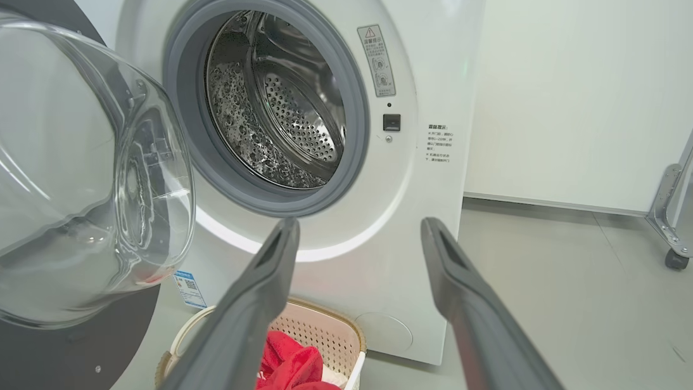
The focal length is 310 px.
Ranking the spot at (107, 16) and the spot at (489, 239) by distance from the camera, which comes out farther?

spot at (489, 239)

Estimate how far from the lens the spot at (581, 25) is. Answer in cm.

67.6

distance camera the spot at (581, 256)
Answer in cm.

77.4

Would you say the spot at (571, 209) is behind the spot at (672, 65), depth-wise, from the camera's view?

Yep.

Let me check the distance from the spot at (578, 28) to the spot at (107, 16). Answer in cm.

88.9

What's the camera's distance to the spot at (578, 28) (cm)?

68.1

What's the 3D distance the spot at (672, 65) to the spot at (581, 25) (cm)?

21.7

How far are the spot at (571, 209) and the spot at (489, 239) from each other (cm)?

34.2

